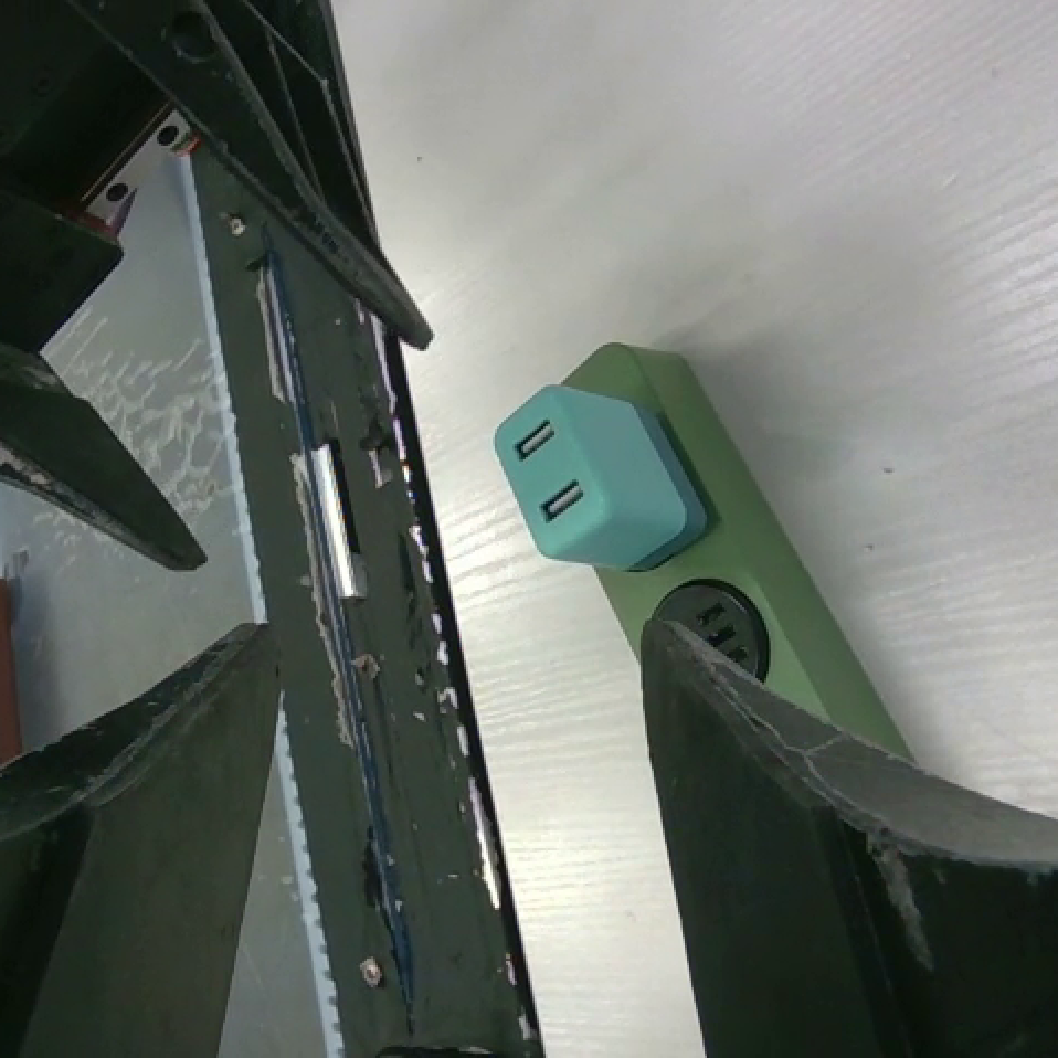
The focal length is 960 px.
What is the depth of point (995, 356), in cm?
23.2
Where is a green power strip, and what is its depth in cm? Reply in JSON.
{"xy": [741, 555], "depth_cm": 24.9}
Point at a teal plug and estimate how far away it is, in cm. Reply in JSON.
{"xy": [604, 489], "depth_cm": 22.2}
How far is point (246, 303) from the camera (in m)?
0.471
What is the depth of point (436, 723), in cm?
37.4
